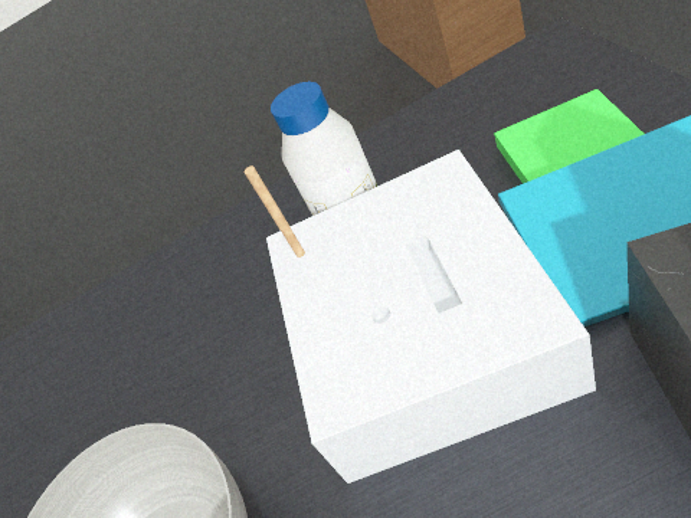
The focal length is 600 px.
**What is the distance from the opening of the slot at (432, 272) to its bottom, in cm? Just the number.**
1.0

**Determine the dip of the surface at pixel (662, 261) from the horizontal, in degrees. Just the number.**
0

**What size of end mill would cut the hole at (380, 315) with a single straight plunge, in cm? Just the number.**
0.9

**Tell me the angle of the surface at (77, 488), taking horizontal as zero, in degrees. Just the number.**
81

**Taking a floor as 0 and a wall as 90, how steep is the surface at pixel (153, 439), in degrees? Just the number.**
82

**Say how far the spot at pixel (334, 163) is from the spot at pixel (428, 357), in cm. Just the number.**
12.7

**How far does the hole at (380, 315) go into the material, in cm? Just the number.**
0.5

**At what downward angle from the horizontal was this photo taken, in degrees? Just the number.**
45

